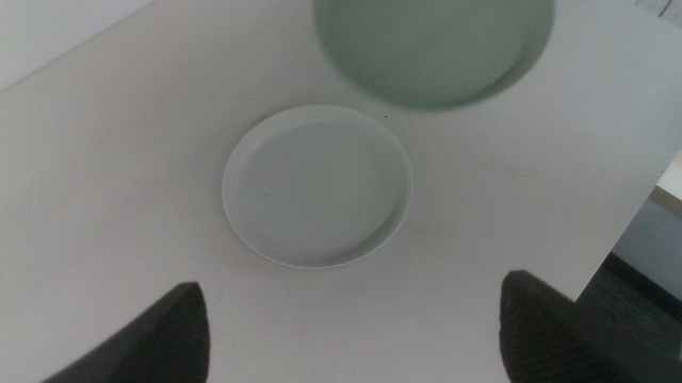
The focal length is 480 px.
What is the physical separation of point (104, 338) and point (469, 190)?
0.360 meters

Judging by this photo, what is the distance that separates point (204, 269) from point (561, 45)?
1.650 feet

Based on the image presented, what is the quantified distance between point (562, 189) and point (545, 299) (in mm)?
430

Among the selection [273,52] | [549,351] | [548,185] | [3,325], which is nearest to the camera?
[549,351]

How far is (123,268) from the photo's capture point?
44.2 cm

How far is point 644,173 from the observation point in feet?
1.640

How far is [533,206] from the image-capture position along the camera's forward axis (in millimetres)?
479

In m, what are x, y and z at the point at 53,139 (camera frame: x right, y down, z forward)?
(-0.316, -0.059, 0.523)

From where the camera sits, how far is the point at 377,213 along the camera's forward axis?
462mm

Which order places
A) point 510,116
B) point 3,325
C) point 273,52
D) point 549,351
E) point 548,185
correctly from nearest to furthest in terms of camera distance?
point 549,351 < point 3,325 < point 548,185 < point 510,116 < point 273,52

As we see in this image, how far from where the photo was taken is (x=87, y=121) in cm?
53.7

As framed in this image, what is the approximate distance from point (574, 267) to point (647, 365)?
405 millimetres

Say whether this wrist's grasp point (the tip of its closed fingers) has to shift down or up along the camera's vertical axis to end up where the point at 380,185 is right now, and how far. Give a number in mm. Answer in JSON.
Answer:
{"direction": "up", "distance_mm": 37}

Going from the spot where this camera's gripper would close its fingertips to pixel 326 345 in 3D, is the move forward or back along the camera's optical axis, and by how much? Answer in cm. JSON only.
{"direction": "forward", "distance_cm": 29.1}

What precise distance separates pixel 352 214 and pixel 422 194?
0.257 feet

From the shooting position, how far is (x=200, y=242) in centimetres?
45.4

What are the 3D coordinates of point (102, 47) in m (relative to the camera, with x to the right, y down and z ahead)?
(-0.303, -0.183, 0.604)

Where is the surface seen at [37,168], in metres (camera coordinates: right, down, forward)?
(-0.321, -0.026, 0.504)

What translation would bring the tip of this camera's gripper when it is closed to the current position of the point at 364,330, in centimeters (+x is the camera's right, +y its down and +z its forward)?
(1.2, 8.9, 29.7)

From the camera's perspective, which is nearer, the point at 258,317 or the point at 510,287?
the point at 510,287

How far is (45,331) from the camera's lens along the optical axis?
41.0cm

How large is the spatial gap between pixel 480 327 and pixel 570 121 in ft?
0.884

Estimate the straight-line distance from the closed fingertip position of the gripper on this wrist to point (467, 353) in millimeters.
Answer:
319

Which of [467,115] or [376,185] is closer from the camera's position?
[376,185]

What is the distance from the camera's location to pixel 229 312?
419 mm

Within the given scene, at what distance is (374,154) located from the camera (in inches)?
19.62

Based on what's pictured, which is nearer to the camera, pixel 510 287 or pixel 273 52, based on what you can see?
pixel 510 287
